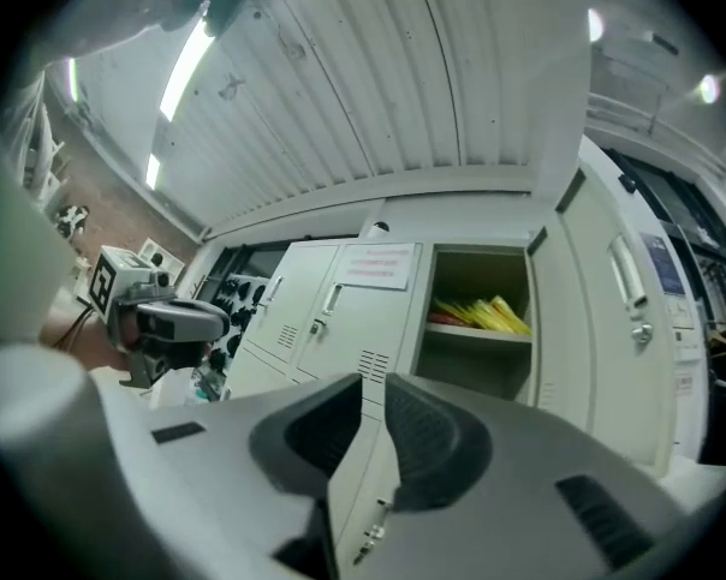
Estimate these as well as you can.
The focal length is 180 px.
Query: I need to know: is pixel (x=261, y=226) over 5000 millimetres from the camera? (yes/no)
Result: no
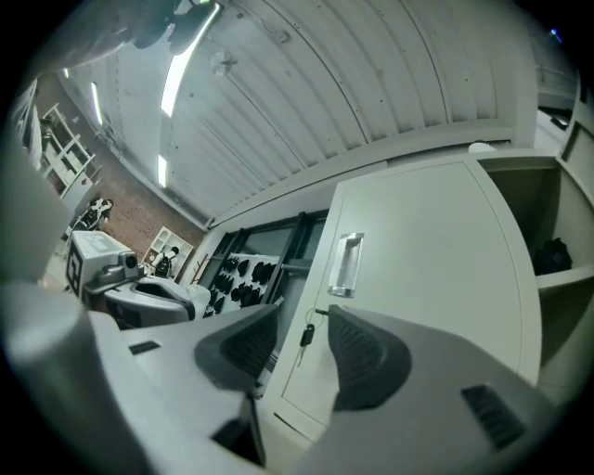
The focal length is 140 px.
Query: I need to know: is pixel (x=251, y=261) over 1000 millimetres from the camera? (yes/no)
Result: yes
